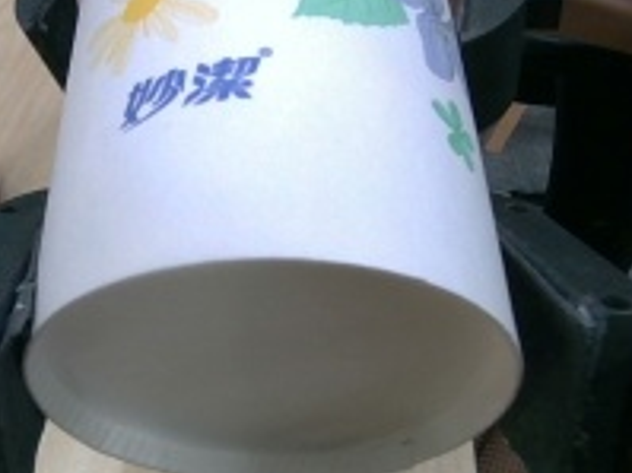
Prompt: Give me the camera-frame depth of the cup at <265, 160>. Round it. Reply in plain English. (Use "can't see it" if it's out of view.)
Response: Close to 6 cm.

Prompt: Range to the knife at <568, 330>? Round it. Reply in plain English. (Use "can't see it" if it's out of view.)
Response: can't see it

